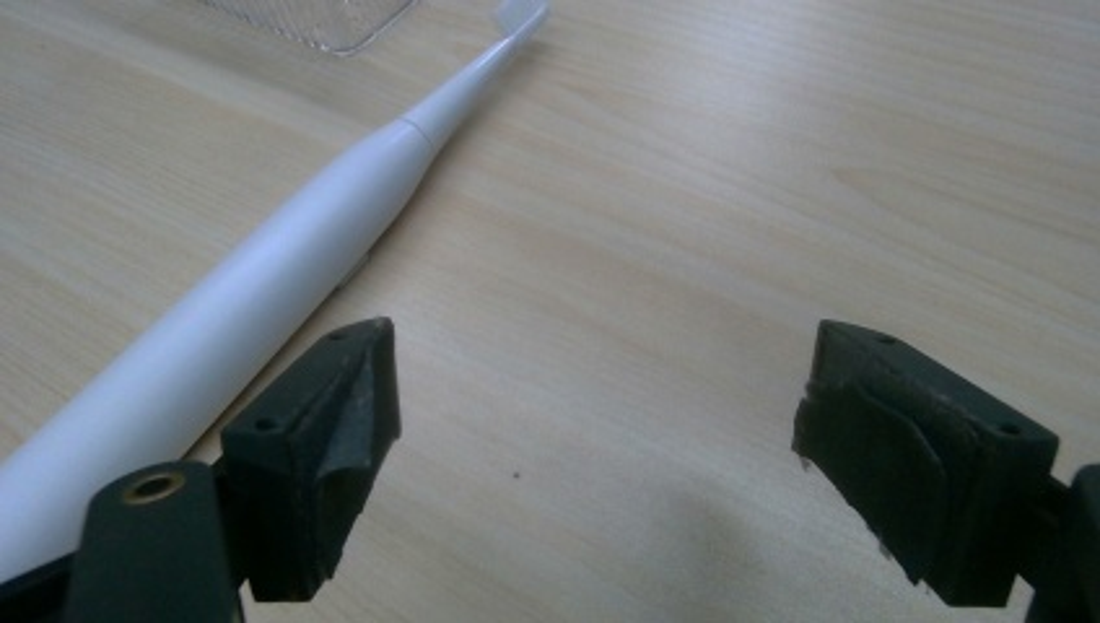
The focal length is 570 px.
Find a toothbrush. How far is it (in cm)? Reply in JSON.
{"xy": [136, 419], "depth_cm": 12.7}
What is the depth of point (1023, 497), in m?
0.064
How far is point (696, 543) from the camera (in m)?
0.128
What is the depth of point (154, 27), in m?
0.227
